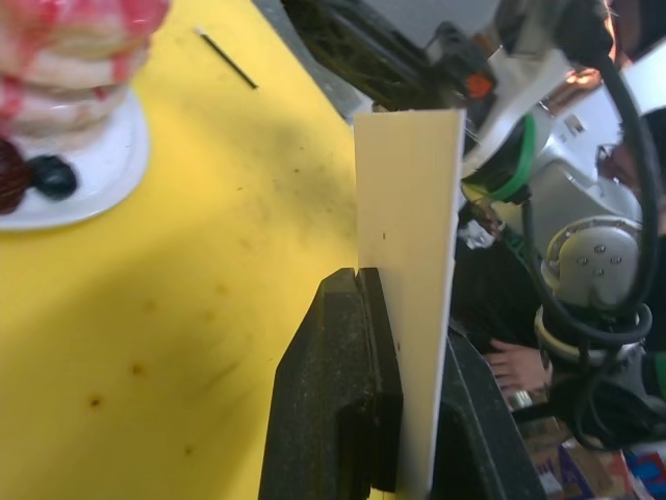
shallower of point x=20, y=107 and point x=79, y=180: point x=20, y=107
real distance point x=79, y=180 to point x=494, y=206: 21.7 centimetres
sensor-to-point x=274, y=100 distance: 30.8 centimetres
